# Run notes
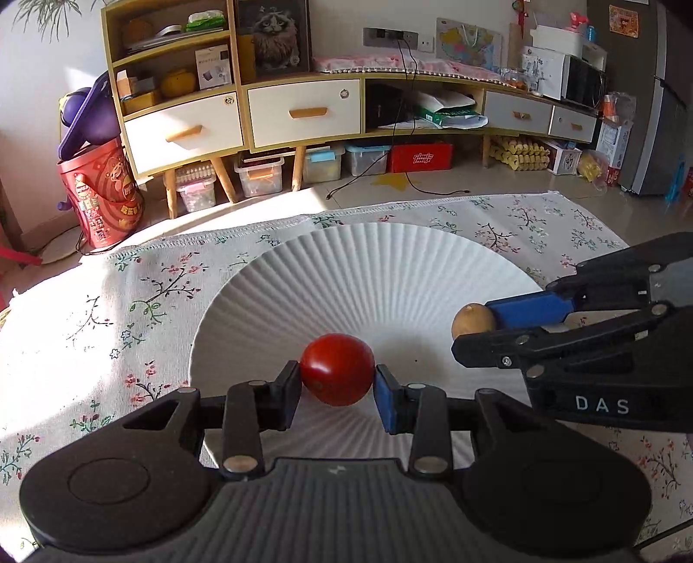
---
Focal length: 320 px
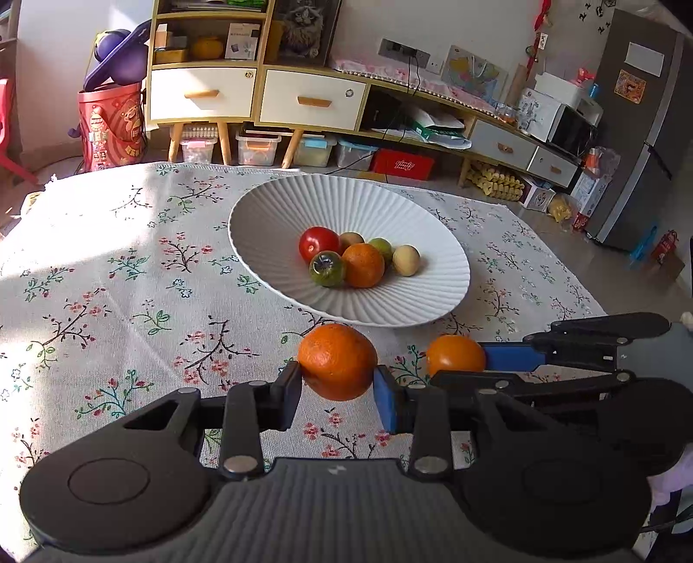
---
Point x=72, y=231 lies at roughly 23.6 cm from the camera.
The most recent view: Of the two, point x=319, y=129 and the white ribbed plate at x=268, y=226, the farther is point x=319, y=129.
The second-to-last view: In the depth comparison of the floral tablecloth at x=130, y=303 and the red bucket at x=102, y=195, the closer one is the floral tablecloth.
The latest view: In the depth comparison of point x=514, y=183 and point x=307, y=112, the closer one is point x=307, y=112.
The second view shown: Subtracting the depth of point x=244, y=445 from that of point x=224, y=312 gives 15.7 cm.
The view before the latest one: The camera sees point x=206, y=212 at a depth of 101.7 cm.
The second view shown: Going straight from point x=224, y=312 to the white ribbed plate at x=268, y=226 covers 9.0 cm.
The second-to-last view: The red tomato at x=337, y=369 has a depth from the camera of 13.9 cm.
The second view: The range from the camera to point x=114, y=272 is 22.2 cm.
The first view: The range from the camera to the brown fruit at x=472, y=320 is 15.9 cm.
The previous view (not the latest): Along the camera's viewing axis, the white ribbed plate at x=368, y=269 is 22.3 cm out.
